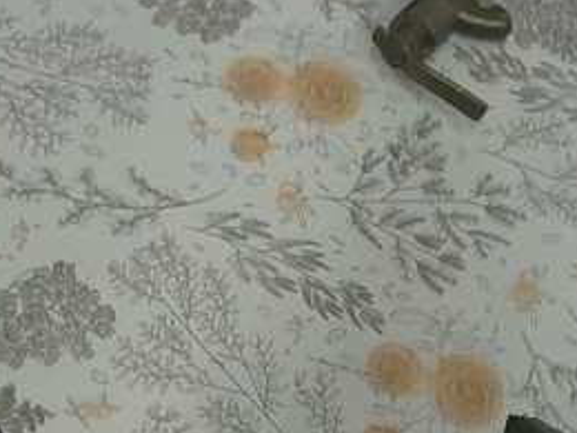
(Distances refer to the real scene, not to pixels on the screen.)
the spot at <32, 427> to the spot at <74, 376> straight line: 3.1 centimetres.
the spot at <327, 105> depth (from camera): 49.6 centimetres.
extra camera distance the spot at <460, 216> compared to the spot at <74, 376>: 7.2 centimetres.
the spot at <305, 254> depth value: 46.0 centimetres.
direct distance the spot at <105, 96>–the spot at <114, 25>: 4.4 centimetres.
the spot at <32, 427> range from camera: 40.0 centimetres.
